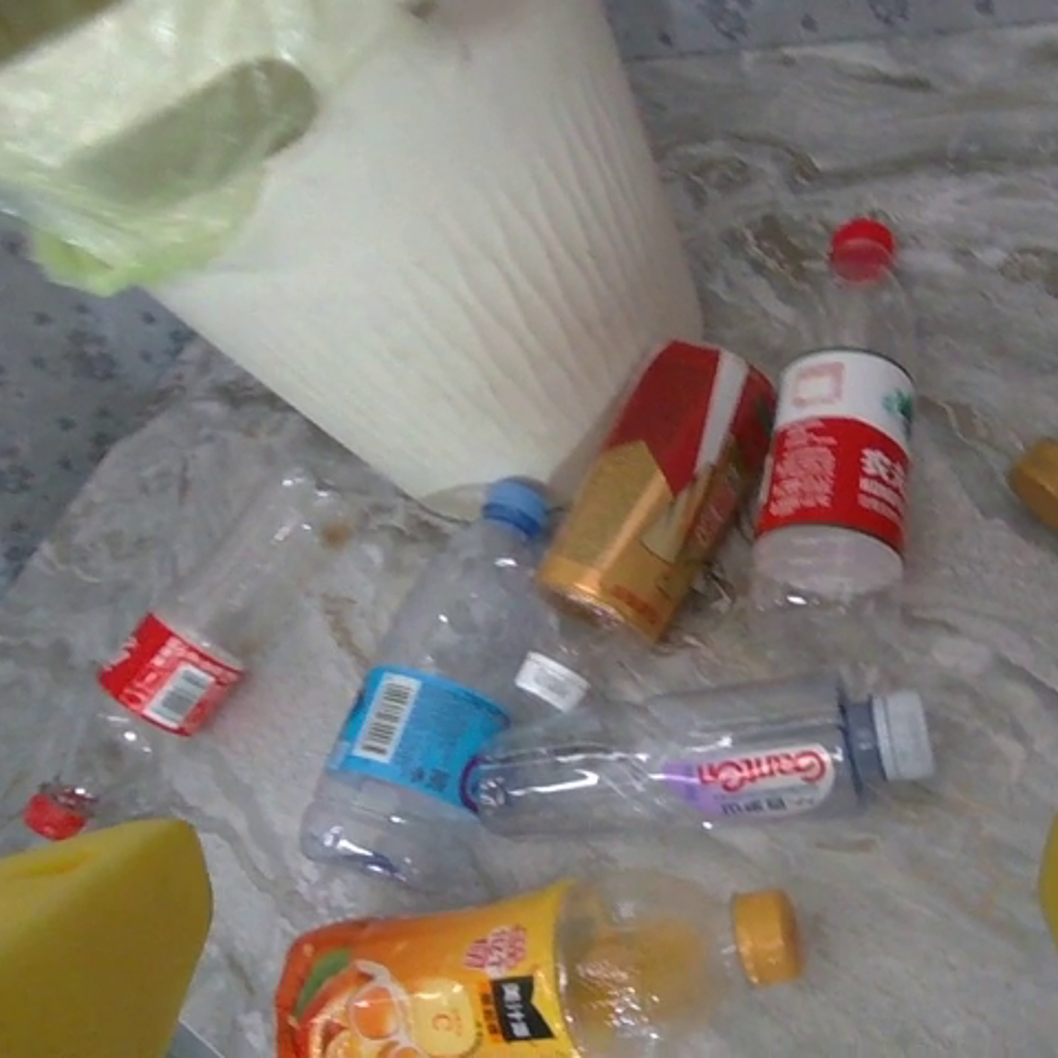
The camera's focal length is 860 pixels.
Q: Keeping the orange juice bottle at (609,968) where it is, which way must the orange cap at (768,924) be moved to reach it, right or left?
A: left
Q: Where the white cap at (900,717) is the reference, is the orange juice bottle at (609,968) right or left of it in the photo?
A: left
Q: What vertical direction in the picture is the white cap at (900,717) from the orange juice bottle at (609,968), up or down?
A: up
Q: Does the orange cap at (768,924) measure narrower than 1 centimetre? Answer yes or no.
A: No
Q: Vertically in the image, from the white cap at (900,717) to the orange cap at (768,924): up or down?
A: down
